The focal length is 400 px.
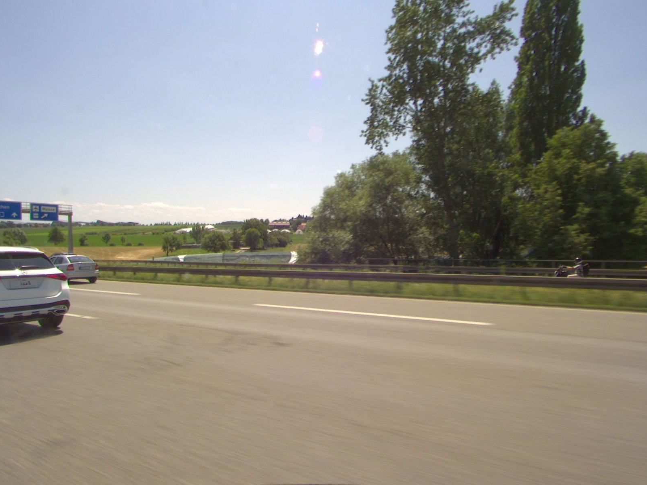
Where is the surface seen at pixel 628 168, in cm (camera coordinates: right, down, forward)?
(2216, -515, 2980)

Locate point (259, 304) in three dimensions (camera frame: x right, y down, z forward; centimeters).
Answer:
(-191, 178, 1177)

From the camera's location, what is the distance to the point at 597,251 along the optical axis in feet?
97.4

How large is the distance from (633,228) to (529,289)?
20500 millimetres

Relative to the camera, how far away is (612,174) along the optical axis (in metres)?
29.5

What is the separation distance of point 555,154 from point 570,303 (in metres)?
25.5

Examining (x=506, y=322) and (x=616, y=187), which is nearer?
(x=506, y=322)

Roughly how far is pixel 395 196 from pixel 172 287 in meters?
24.4

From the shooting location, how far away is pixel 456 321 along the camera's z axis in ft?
29.3

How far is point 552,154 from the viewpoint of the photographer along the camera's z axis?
103ft

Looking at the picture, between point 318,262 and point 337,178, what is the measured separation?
11.4m

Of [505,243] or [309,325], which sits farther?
[505,243]

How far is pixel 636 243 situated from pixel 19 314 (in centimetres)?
3340

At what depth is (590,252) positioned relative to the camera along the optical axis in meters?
28.9

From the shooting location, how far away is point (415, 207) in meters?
43.7

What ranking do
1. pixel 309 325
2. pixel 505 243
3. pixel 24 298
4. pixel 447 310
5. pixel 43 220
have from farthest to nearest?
pixel 43 220, pixel 505 243, pixel 447 310, pixel 309 325, pixel 24 298

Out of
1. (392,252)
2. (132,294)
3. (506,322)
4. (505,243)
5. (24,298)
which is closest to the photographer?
(24,298)

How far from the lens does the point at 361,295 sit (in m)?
14.3

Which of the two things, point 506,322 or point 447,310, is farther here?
point 447,310

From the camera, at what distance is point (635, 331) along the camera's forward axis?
7963 mm

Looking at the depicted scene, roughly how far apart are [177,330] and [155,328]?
51 centimetres

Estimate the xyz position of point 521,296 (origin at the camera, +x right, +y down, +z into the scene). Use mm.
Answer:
(6003, 1589, 12252)

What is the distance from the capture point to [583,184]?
2957cm
